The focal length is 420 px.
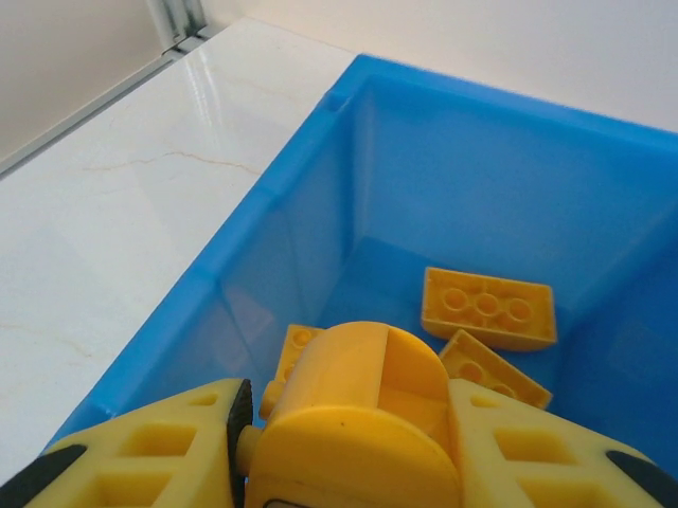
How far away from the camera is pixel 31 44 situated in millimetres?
351

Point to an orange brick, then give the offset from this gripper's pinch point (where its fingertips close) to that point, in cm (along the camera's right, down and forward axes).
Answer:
[360,402], offset (0.3, -0.9, -2.6)

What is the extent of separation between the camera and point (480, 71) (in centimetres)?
33.1

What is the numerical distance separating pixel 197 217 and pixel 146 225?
0.03 metres

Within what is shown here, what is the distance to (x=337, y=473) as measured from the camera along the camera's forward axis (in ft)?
0.22

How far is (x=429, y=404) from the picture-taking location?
7.9 centimetres

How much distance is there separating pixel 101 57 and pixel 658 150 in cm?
46.1

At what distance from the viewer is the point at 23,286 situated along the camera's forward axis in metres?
0.25

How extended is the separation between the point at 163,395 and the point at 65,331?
6.02 inches

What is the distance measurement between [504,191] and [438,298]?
0.205ft

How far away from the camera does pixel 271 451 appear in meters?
0.07

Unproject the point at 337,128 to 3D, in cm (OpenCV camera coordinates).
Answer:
(0.0, -5.0, 16.5)

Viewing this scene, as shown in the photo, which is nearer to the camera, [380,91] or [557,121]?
[557,121]

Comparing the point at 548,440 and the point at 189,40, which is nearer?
the point at 548,440

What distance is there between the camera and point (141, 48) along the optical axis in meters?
0.44

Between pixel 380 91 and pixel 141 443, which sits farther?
pixel 380 91

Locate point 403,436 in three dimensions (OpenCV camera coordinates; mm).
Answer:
(10, 29, 66)

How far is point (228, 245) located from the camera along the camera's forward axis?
12.7 cm
